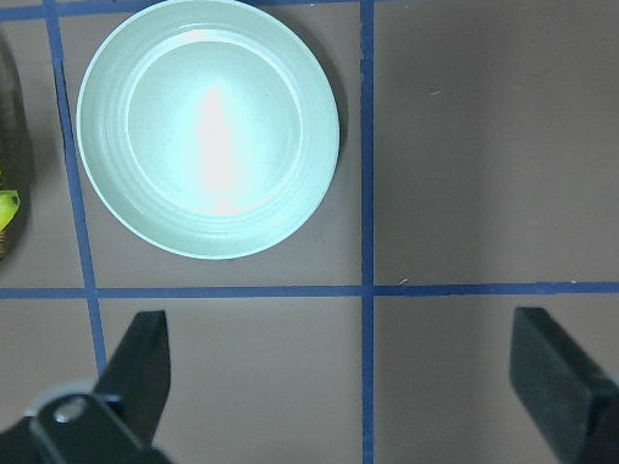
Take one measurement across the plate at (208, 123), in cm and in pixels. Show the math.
Real size ≈ 19.6 cm
Edge pixels: (77, 127), (338, 127)
Size in the image = 338 - 77 = 261 px
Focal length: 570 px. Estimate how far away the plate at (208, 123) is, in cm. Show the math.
Depth = focal length * real size / size in the image = 570 * 19.6 / 261 = 42.8 cm
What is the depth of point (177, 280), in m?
0.485
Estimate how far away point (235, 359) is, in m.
0.503
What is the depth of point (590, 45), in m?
0.412
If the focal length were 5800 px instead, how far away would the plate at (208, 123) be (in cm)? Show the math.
Depth = focal length * real size / size in the image = 5800 * 19.6 / 261 = 435.6 cm
